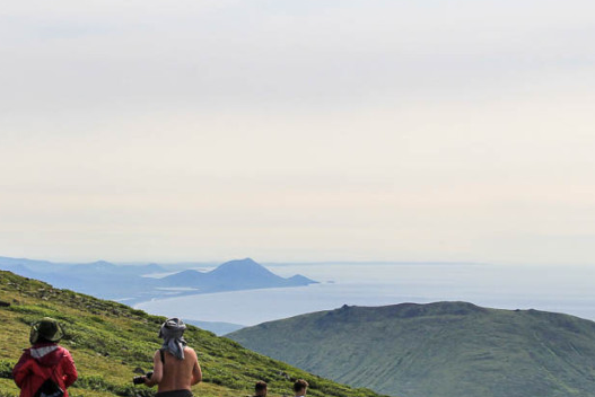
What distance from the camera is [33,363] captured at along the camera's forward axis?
628 inches

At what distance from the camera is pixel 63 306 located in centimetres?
7203

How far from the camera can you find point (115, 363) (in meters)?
48.0

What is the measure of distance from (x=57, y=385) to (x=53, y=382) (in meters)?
0.09

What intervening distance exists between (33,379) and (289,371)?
61.6 meters

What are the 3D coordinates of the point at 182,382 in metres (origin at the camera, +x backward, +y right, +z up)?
(-17.21, -2.63, -4.23)

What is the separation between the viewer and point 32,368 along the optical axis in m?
16.0

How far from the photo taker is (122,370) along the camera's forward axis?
45.7 meters

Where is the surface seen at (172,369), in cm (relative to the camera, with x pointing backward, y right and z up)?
(-1712, -285, -389)

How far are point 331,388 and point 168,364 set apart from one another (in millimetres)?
57984

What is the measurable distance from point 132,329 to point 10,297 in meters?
11.0

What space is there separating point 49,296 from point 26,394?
63.9 m

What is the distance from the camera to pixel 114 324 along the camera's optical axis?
68.6 m

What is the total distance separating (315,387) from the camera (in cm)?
6919

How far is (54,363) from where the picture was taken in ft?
52.6

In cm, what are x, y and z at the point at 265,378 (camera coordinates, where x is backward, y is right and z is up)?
(-6262, -263, -1498)

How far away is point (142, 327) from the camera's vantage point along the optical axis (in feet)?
236
